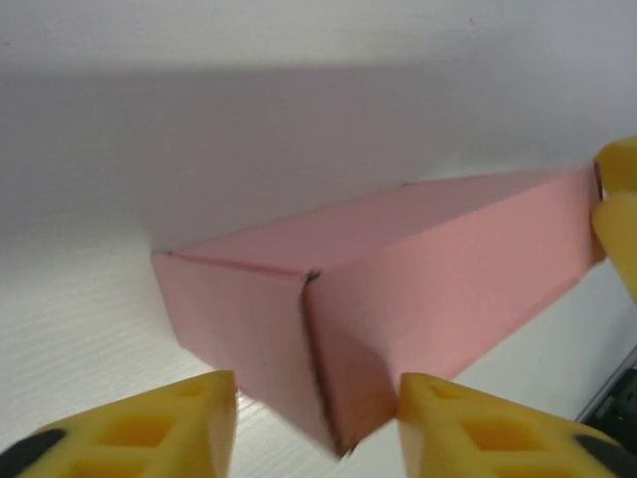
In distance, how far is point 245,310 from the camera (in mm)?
107

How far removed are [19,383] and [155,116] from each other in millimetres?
104

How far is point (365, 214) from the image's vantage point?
154 millimetres

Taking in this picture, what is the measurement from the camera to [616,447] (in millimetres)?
61

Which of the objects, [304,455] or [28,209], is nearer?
[28,209]

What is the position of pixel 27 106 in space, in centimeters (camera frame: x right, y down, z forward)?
(-9.5, -4.3, 13.0)

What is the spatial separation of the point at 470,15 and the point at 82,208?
27.1 centimetres

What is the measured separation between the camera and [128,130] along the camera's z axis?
14.9 cm

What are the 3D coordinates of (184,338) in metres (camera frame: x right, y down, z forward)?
(-0.051, 0.038, 0.153)

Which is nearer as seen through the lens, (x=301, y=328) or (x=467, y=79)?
(x=301, y=328)

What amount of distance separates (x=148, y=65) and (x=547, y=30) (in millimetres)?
338

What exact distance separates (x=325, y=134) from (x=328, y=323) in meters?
0.136

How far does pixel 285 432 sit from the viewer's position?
194mm

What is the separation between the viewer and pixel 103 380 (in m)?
0.145

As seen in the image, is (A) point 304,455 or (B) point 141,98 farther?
(A) point 304,455

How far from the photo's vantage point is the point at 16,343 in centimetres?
13.0

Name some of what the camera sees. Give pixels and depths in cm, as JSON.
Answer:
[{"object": "paper box", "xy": [418, 292], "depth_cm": 10.5}]

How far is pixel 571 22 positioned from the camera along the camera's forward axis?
0.370 m
